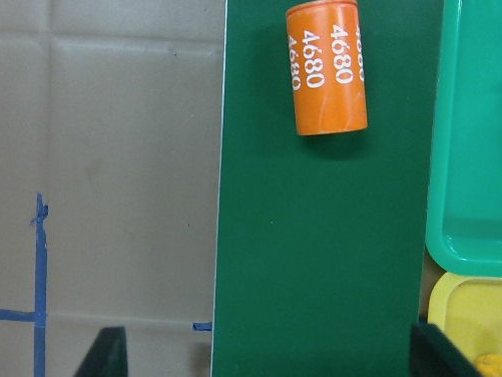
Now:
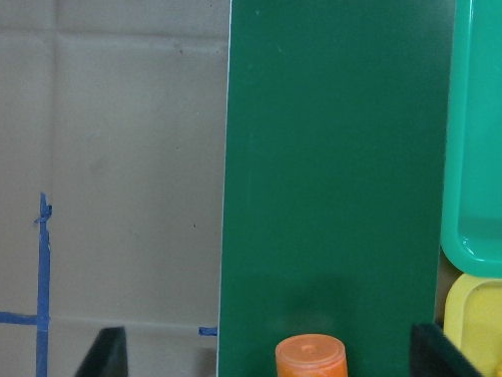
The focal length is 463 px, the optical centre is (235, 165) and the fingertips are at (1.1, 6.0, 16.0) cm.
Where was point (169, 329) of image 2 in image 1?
[164, 325]
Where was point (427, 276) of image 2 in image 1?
[412, 276]
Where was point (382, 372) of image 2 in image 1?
[370, 367]
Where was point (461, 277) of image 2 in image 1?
[444, 275]
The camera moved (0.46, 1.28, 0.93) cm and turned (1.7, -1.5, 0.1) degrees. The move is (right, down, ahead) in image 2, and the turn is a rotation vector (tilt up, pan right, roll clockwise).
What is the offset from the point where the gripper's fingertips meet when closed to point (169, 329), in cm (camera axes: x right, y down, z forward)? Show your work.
Match in image 1: (164, 325)
Lens distortion: small
With the camera's turn undone = (164, 325) rotated by (-1.7, 1.5, -0.1) degrees = (176, 340)
Parallax in y = 340 - 329 = 11 px
Pixels from centre = 340 - 165 = 175 px
Depth = (focal length * move down - pixels from centre * move ahead) / parallax = (463 * 1.28 - 175 * 0.93) / 11 = (592.64 - 162.75) / 11 = 429.89 / 11 = 39.1 cm
Right of the camera = (x - centre x) * depth / focal length = (169 - 235) * 39.1 / 463 = -5.6 cm
Down from the camera = (y - centre y) * depth / focal length = (329 - 165) * 39.1 / 463 = 13.8 cm
Offset = (right, down, depth) - fingertips = (-5.6, 13.8, 39.1) - (1.1, 6.0, 16.0) = (-6.7, 7.8, 23.1) cm
Would the fingertips close on that exact spot? no
